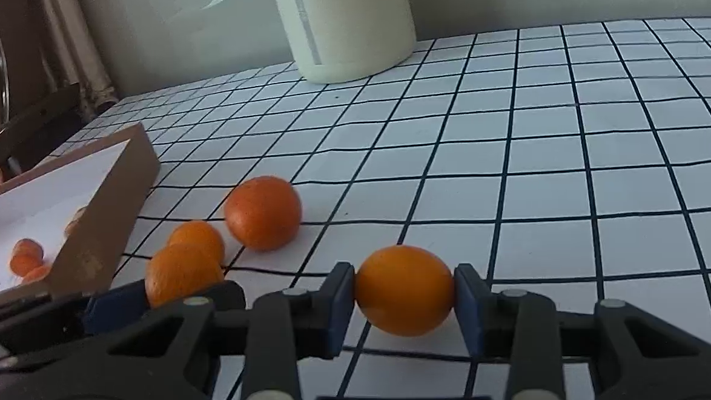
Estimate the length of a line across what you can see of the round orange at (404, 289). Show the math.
Real size ≈ 2.7 cm
Edges: (404, 245), (404, 335)
Size in pixels = 335 − 245 = 90 px
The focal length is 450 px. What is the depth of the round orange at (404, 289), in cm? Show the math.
Depth = focal length × real size ÷ size in pixels = 450 × 2.7 ÷ 90 = 13.5 cm
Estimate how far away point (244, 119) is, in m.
0.42
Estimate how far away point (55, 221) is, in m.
0.33
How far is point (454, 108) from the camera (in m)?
0.34
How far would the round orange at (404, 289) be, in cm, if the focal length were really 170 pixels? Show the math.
Depth = focal length × real size ÷ size in pixels = 170 × 2.7 ÷ 90 = 5.1 cm
